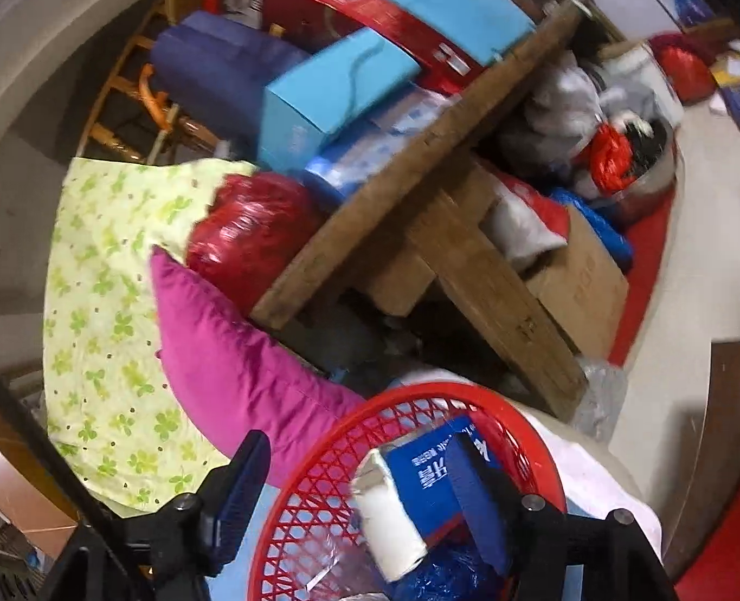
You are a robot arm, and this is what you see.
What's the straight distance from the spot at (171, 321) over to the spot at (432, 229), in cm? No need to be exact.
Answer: 33 cm
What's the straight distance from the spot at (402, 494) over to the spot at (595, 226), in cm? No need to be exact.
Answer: 80 cm
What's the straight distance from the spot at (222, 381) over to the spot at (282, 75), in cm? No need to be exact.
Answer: 51 cm
